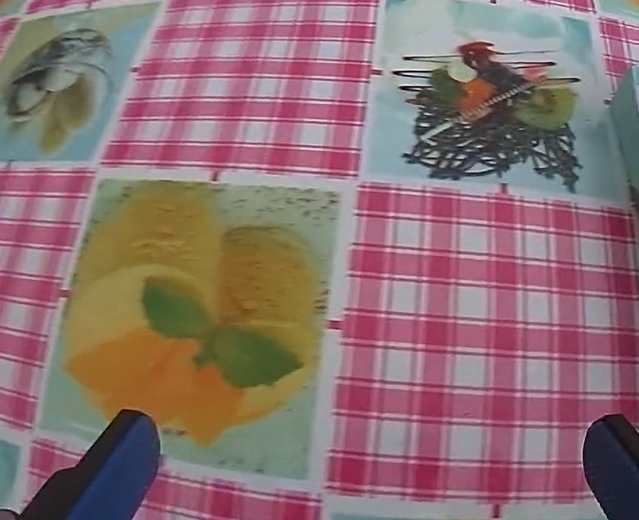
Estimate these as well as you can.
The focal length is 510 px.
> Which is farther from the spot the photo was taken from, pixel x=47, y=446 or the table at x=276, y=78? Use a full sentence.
From the camera's viewpoint, the farther of pixel x=47, y=446 and the table at x=276, y=78 is the table at x=276, y=78.
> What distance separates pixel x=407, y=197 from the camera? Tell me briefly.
Along the camera's viewing axis, pixel x=407, y=197 is 20.5 cm out.
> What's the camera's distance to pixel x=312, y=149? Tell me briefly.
Pixel x=312, y=149 has a depth from the camera of 21.7 cm.
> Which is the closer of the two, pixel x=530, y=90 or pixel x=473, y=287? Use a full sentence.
In the depth comparison of pixel x=530, y=90 and pixel x=473, y=287, the closer one is pixel x=473, y=287.
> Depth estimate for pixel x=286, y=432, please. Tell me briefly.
The camera is separated from pixel x=286, y=432 by 17.3 cm.
